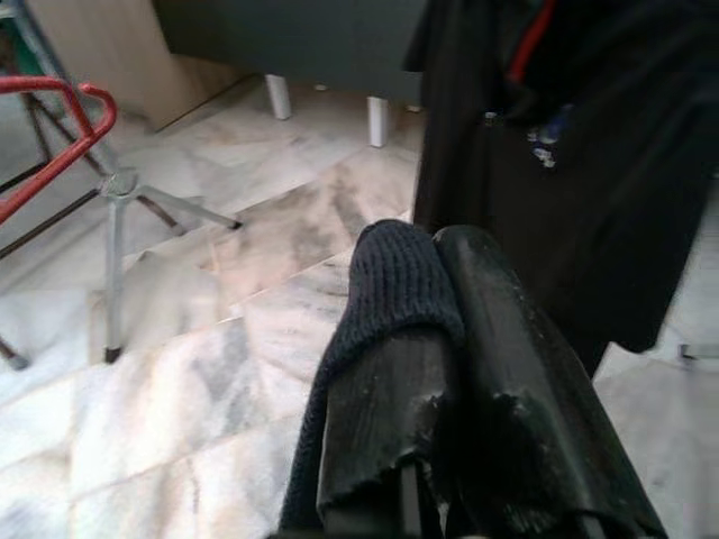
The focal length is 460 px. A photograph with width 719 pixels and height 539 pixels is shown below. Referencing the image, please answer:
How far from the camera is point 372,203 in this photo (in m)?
1.202

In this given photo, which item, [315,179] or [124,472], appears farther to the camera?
[315,179]

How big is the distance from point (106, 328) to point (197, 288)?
0.664 ft

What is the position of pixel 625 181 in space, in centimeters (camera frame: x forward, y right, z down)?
(32.5, 18.8, -5.8)

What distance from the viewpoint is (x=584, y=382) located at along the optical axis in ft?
0.203

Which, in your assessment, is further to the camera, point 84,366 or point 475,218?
point 84,366

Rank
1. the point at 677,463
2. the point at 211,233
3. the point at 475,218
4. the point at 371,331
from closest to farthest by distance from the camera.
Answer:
the point at 371,331
the point at 475,218
the point at 677,463
the point at 211,233

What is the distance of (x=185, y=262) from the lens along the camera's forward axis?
1.112 metres

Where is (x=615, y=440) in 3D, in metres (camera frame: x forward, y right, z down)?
(0.062, 0.035, 0.024)

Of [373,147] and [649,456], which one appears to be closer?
[649,456]

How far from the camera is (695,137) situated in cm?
27.7

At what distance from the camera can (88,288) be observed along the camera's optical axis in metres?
1.078

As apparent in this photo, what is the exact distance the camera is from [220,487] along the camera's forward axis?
755 mm

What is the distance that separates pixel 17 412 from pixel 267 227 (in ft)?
2.105

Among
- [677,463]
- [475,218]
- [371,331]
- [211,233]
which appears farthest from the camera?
[211,233]

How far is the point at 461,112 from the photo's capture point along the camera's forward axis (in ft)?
1.642

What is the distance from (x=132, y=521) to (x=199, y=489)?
0.111 meters

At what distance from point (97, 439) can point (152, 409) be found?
102 mm

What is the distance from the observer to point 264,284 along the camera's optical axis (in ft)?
3.426

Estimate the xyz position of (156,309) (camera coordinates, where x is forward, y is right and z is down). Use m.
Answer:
(1.017, -0.458, 0.104)

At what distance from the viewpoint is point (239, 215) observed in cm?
121.4

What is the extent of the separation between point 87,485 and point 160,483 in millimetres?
128

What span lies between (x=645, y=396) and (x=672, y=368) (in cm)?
8.5
